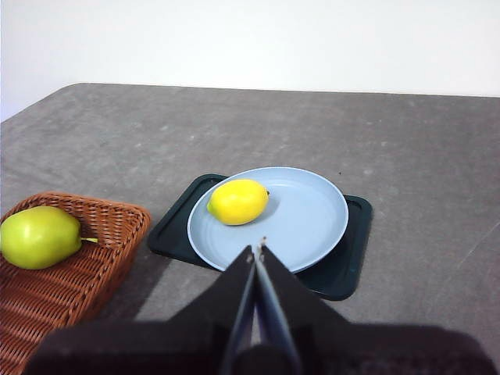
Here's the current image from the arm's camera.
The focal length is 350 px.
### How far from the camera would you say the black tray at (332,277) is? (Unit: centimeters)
I'd estimate 38.5 centimeters.

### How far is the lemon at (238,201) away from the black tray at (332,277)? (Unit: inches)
About 5.5 inches, straight-line.

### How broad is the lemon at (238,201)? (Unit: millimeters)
I'd put it at 74 millimeters.

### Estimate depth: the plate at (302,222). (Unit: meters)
Approximately 0.448 meters.

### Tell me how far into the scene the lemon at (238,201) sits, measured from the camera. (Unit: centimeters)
Maybe 43.1 centimeters.

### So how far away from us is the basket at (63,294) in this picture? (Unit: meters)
The depth is 0.402 meters.

